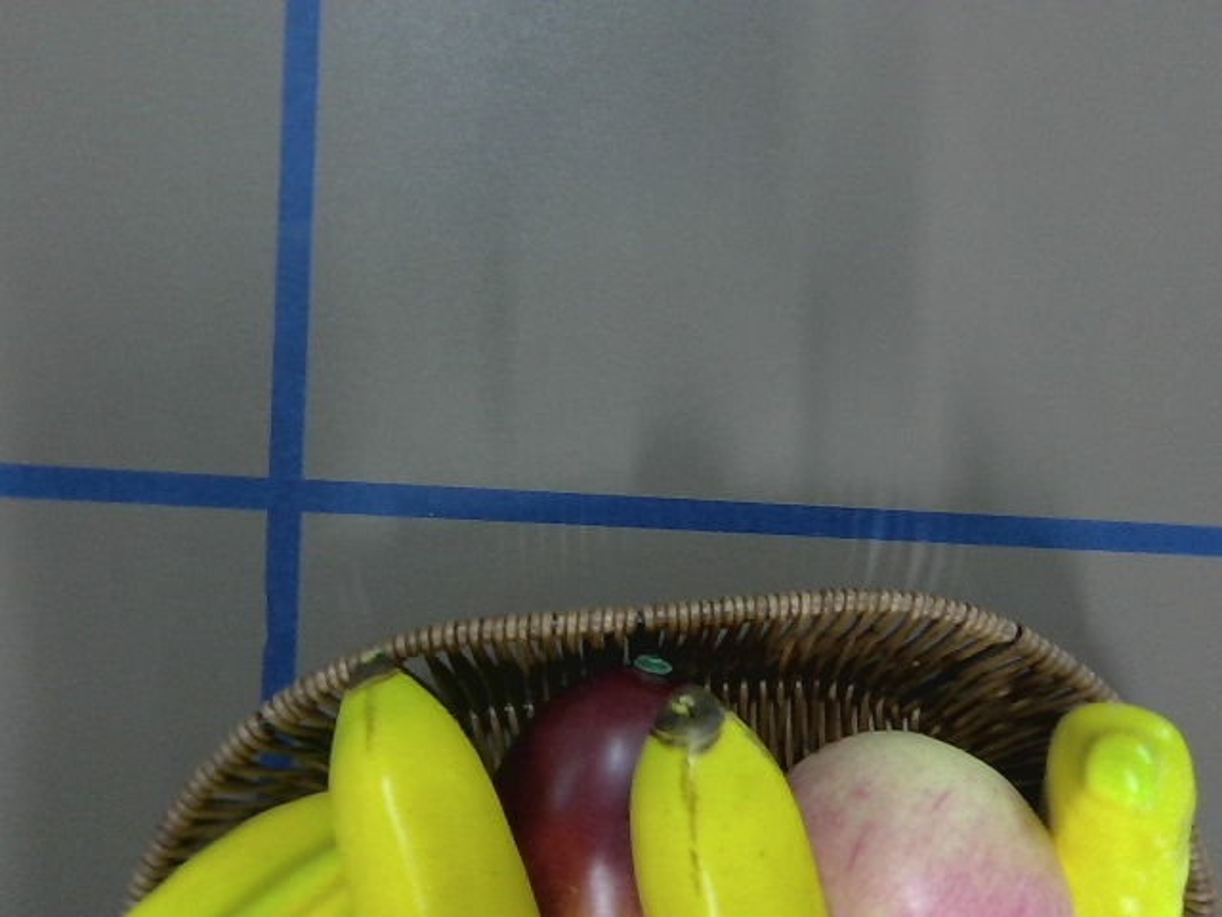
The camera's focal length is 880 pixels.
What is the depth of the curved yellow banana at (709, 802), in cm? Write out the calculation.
True size ~ 3.6 cm
Edge pixels: (631, 802), (795, 802)
Size in pixels = 795 - 631 = 164 px
Distance from the camera = focal length * true size / size in pixels = 880 * 3.6 / 164 = 19.3 cm
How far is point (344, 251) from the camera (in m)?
0.262
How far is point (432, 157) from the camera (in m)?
0.263
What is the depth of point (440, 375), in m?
0.267
